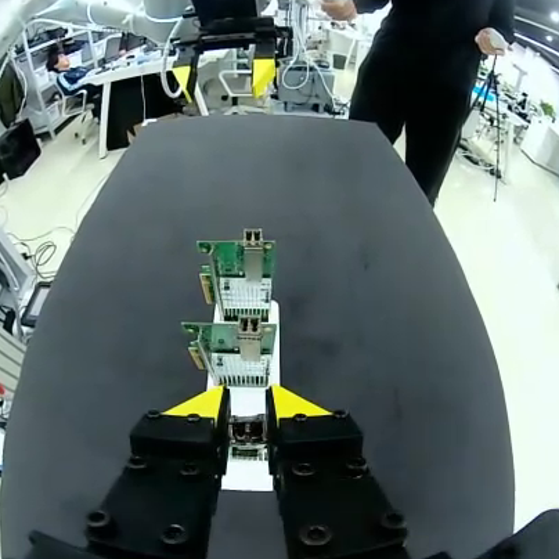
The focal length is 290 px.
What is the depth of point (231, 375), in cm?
26.1
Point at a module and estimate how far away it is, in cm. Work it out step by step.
Pixel: (238, 274)
Edges: (201, 274), (273, 274)
Span in the image = 273 - 201 = 72 px
Actual span ~ 6.6 cm
Distance = focal length * actual span / span in the image = 290 * 6.6 / 72 = 26.6 cm
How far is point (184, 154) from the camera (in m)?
0.59
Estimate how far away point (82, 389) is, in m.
0.30
